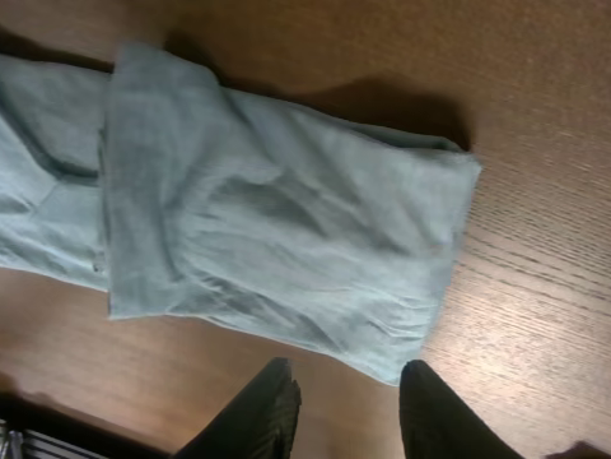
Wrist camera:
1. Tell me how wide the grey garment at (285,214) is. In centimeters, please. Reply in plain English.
The physical width of the grey garment at (285,214) comes out to 20.4 cm.
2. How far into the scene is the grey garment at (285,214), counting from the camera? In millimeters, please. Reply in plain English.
The range from the camera to the grey garment at (285,214) is 236 mm.
